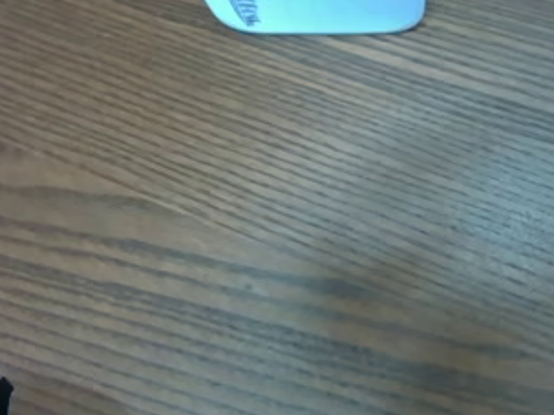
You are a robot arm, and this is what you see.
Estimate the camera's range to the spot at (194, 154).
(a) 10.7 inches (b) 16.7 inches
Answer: (a)
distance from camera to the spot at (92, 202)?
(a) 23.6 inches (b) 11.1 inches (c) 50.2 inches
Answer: (b)
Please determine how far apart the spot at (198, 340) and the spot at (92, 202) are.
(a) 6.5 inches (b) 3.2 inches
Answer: (b)
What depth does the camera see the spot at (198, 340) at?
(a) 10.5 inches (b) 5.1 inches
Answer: (a)
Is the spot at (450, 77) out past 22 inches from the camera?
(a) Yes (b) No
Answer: (b)
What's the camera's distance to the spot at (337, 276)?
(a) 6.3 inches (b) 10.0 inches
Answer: (b)
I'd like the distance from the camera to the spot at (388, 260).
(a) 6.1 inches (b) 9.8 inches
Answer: (b)
